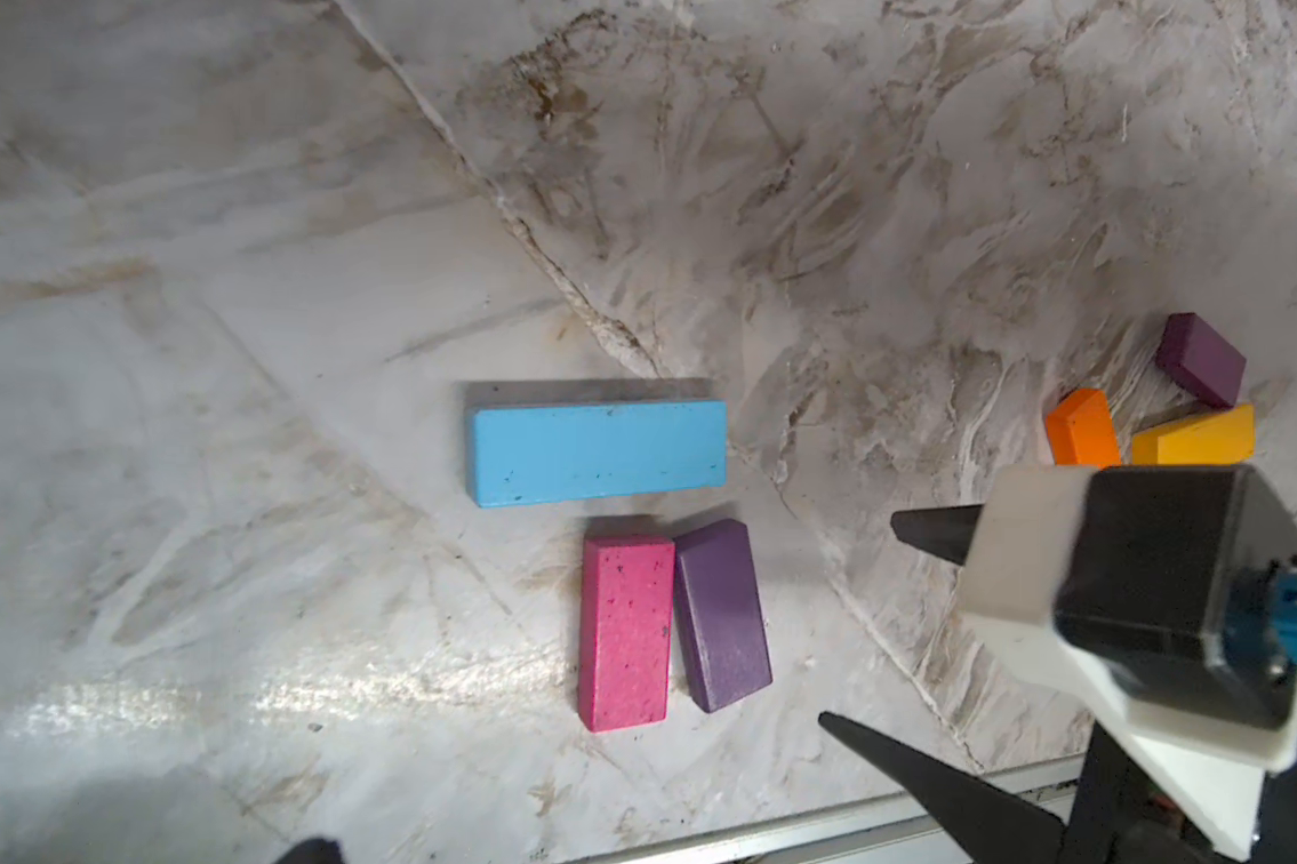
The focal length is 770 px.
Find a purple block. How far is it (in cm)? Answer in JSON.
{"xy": [719, 597], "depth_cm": 27.7}
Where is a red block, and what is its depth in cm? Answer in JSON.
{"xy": [627, 564], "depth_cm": 25.7}
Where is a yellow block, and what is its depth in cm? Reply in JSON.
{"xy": [1215, 440], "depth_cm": 42.3}
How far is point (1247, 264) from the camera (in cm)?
44.8
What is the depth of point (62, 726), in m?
0.199
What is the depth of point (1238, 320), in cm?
44.9
